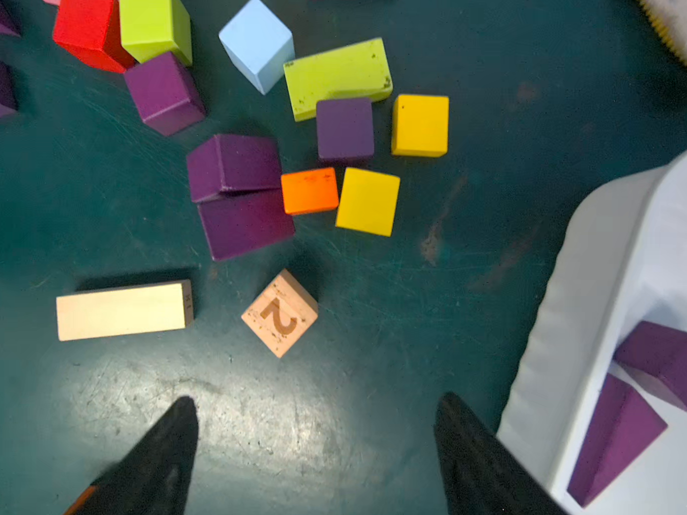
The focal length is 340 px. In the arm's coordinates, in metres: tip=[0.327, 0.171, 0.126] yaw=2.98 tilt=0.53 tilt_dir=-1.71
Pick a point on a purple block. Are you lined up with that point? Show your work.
Purple block: at (675, 367)
Spot straight below the gripper: (313, 329)
Gap right in the picture ≈ 0.185 m
Gap up in the picture ≈ -0.010 m
Picture right, in the arm's axes = (cos(yaw), sin(yaw)) = (cos(2.98), sin(2.98)) = (-0.987, 0.161)
Picture up, in the arm's axes = (-sin(yaw), cos(yaw)) = (-0.161, -0.987)
Move = gap right · picture right + gap up · picture up = 0.185 · (-0.987, 0.161) + (-0.010) · (-0.161, -0.987) = (-0.181, 0.040) m
New position = tip + move = (0.327, 0.171) + (-0.181, 0.040) = (0.146, 0.211) m
Distance to move = √((-0.181)² + 0.040²) = 0.185 m
Lined up (within 0.02 m)? 0.185 ≥ 0.02, so no
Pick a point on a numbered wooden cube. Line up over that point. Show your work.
Numbered wooden cube: at (280, 314)
Spot straight below the gripper: (313, 329)
Gap right in the picture ≈ -0.017 m
Gap up in the picture ≈ 0.013 m
Picture right, in the arm's axes = (cos(yaw), sin(yaw)) = (cos(2.98), sin(2.98)) = (-0.987, 0.161)
Picture up, in the arm's axes = (-sin(yaw), cos(yaw)) = (-0.161, -0.987)
Move = gap right · picture right + gap up · picture up = -0.017 · (-0.987, 0.161) + 0.013 · (-0.161, -0.987) = (0.015, -0.016) m
New position = tip + move = (0.327, 0.171) + (0.015, -0.016) = (0.342, 0.155) m
Distance to move = √(0.015² + (-0.016)²) = 0.022 m
Lined up to begin with (within 0.02 m)? 0.022 ≥ 0.02, so no
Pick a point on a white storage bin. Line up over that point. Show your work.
White storage bin: at (581, 266)
Spot straight below the gripper: (313, 329)
Gap right in the picture ≈ 0.138 m
Gap up in the picture ≈ 0.038 m
Picture right, in the arm's axes = (cos(yaw), sin(yaw)) = (cos(2.98), sin(2.98)) = (-0.987, 0.161)
Picture up, in the arm's axes = (-sin(yaw), cos(yaw)) = (-0.161, -0.987)
Move = gap right · picture right + gap up · picture up = 0.138 · (-0.987, 0.161) + 0.038 · (-0.161, -0.987) = (-0.142, -0.015) m
New position = tip + move = (0.327, 0.171) + (-0.142, -0.015) = (0.185, 0.156) m
Distance to move = √((-0.142)² + (-0.015)²) = 0.143 m
Lined up to begin with (within 0.02 m)? 0.143 ≥ 0.02, so no
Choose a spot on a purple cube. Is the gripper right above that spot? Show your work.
Purple cube: at (344, 128)
Spot straight below the gripper: (313, 329)
Gap right in the picture ≈ 0.017 m
Gap up in the picture ≈ 0.106 m
Picture right, in the arm's axes = (cos(yaw), sin(yaw)) = (cos(2.98), sin(2.98)) = (-0.987, 0.161)
Picture up, in the arm's axes = (-sin(yaw), cos(yaw)) = (-0.161, -0.987)
Move = gap right · picture right + gap up · picture up = 0.017 · (-0.987, 0.161) + 0.106 · (-0.161, -0.987) = (-0.034, -0.102) m
New position = tip + move = (0.327, 0.171) + (-0.034, -0.102) = (0.293, 0.069) m
Distance to move = √((-0.034)² + (-0.102)²) = 0.108 m
Lined up (within 0.02 m)? 0.108 ≥ 0.02, so no
